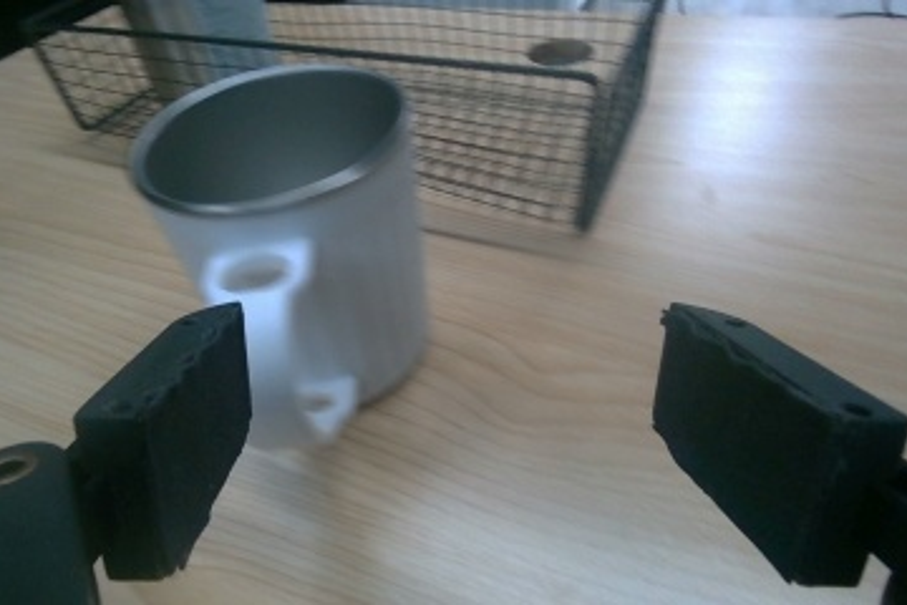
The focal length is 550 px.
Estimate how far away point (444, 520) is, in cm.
18.0
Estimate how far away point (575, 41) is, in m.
0.42
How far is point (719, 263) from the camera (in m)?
0.24
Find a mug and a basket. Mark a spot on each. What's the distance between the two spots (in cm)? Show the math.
Mug: at (290, 253), depth ≈ 14.1 cm
Basket: at (464, 114), depth ≈ 36.2 cm
Difference in the image plane ≈ 13.1 cm
Depth difference = 36.2 − 14.1 = 22.1 cm
Total distance = √(difference in the image plane² + depth difference²) = √(13.1² + 22.1²) = 25.7 cm
